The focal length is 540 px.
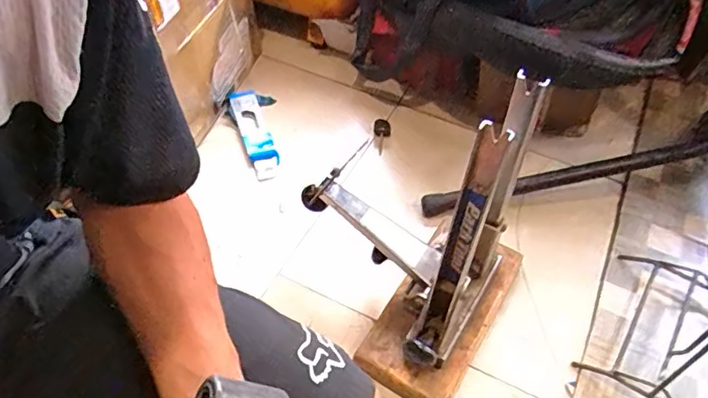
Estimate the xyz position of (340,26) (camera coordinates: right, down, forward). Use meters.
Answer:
(-0.036, -0.461, 1.448)

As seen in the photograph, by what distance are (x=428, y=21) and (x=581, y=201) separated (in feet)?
1.808

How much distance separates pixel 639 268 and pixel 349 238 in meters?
0.600

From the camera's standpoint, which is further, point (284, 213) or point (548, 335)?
point (284, 213)

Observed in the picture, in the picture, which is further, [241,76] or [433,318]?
[241,76]

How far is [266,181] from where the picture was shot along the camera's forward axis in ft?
4.137

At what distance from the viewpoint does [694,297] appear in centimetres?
106.5

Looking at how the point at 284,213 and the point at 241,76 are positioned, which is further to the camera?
the point at 241,76

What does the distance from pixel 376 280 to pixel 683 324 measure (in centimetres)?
60.5

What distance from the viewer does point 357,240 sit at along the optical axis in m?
1.134

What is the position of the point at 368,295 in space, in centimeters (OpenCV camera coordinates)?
(2.9, 18.9, 106.6)

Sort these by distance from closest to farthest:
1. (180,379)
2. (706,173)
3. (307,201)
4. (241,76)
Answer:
(180,379) < (307,201) < (706,173) < (241,76)

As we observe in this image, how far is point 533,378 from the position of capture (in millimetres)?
979

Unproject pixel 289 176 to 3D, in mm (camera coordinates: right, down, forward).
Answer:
(-151, -53, 1270)

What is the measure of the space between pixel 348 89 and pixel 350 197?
0.541m

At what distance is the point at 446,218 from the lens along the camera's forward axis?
3.769 ft

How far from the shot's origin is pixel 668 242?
1183 mm

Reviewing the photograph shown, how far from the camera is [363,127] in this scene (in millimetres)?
1374

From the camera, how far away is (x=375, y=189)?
51.12 inches

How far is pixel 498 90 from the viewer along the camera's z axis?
131.1cm

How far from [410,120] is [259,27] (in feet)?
1.672

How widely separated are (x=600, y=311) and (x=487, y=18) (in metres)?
0.657

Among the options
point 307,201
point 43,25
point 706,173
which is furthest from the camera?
point 706,173
